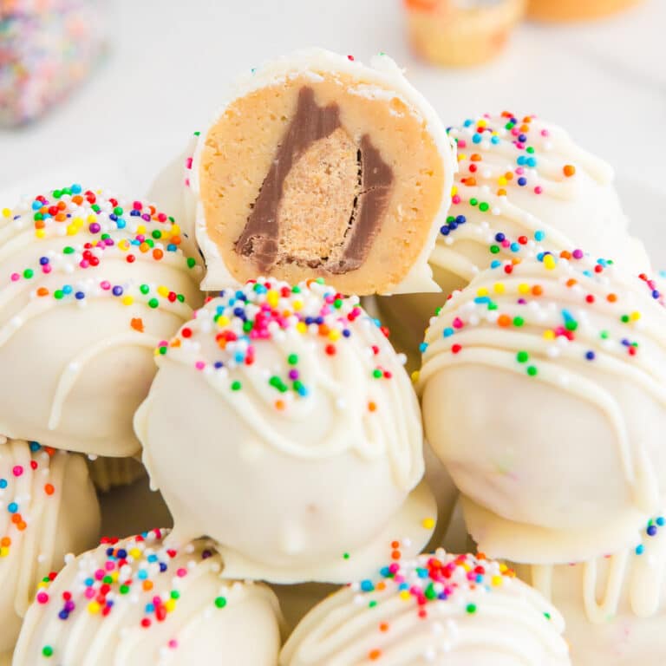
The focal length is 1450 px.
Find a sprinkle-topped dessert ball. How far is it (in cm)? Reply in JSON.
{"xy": [288, 434], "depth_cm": 20.5}
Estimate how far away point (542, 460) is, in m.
0.206
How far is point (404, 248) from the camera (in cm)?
22.9
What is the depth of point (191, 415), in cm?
20.8
